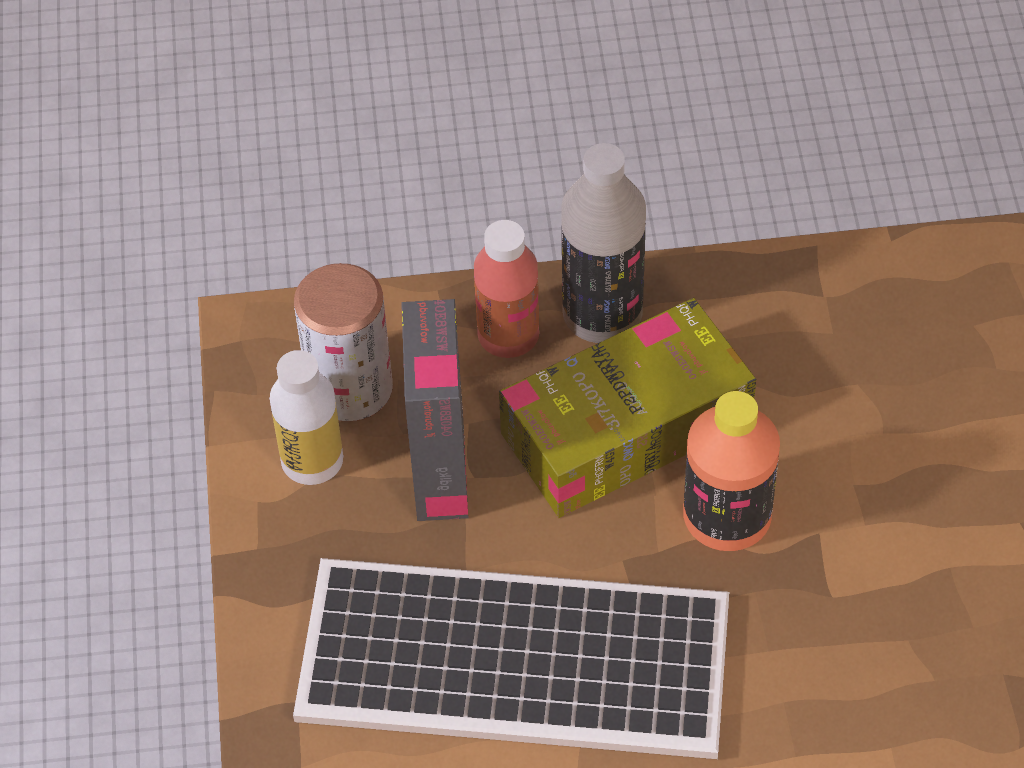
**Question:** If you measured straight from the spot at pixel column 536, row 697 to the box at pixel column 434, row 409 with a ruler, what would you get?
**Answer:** about 22 cm

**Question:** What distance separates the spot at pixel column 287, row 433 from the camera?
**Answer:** about 187 cm

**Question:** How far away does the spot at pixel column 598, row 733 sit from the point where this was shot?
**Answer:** about 178 cm

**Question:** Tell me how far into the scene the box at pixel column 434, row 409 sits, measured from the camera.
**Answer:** about 178 cm

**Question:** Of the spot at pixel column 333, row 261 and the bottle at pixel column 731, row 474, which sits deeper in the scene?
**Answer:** the spot at pixel column 333, row 261

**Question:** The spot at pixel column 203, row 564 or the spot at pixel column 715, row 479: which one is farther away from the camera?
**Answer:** the spot at pixel column 203, row 564

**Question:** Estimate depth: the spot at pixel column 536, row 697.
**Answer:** about 180 cm

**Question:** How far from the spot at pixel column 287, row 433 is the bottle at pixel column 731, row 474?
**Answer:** about 33 cm

